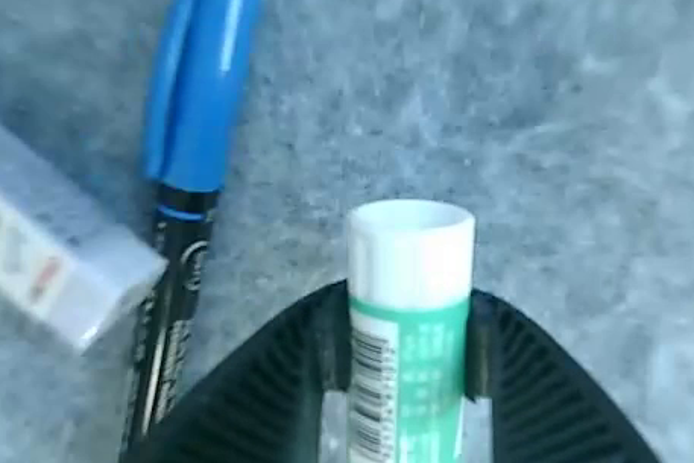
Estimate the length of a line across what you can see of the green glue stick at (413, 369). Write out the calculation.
Real size ≈ 1.9 cm
Opposite edges: (351, 369), (463, 369)
Size in the image = 463 − 351 = 112 px
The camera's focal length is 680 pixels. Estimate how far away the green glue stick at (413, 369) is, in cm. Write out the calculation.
Depth = focal length × real size ÷ size in the image = 680 × 1.9 ÷ 112 = 11.5 cm
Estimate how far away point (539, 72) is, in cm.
13.1
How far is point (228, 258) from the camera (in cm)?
13.9
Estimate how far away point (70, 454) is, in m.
0.151
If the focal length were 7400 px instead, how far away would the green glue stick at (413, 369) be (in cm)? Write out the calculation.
Depth = focal length × real size ÷ size in the image = 7400 × 1.9 ÷ 112 = 125.5 cm
